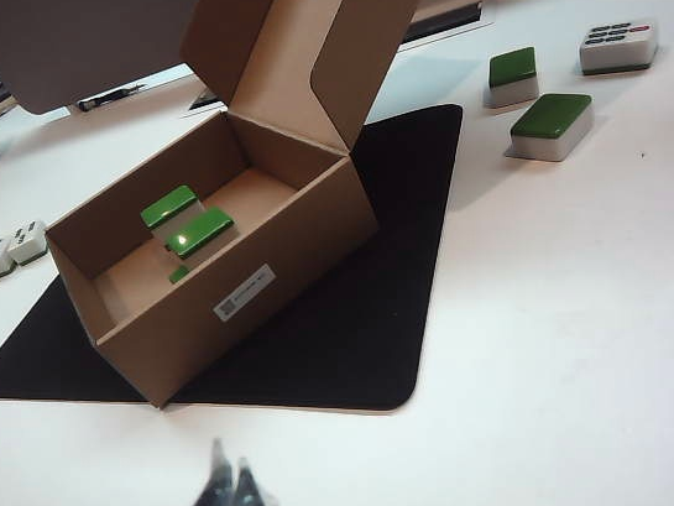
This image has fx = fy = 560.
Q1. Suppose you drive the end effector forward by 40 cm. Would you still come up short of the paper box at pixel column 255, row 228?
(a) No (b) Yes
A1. (a)

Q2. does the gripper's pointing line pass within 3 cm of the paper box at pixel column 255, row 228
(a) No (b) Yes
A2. (a)

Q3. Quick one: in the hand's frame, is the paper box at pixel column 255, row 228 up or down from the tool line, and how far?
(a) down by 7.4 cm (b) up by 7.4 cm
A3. (a)

